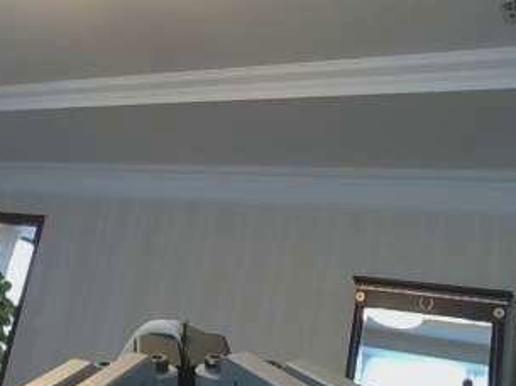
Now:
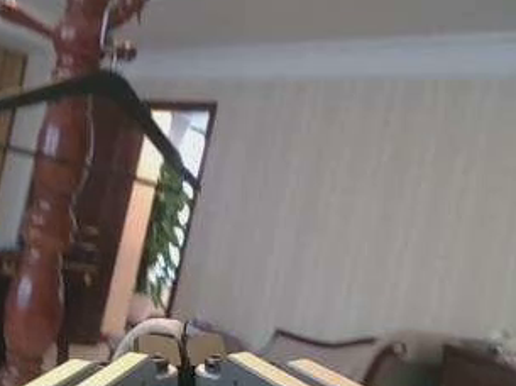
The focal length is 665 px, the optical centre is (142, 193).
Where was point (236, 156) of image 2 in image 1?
[61, 271]
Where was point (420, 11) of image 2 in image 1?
[231, 143]
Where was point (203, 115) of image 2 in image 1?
[32, 228]
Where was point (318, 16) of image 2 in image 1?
[141, 141]
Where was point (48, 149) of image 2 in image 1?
out of view
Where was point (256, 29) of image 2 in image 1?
[83, 148]
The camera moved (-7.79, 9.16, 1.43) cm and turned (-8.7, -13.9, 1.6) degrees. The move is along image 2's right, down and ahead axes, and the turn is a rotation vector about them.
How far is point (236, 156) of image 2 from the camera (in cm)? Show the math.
In image 1: (61, 271)
Lens distortion: small
Without the rotation = (61, 271) rotated by (8.7, 13.9, -1.6) degrees = (224, 169)
Parallax in y = 169 - 156 = 13 px
Pixels from centre = 169 - 193 = -24 px
Depth = (focal length * move down - pixels from centre * move ahead) / parallax = (665 * 9.16 - (-24) * 1.43) / 13 = (6091.4 - (-34.32)) / 13 = 6125.72 / 13 = 471.2 cm
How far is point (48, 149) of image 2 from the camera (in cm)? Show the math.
In image 1: out of view, so can't triangulate
Depth: about 92.1 cm
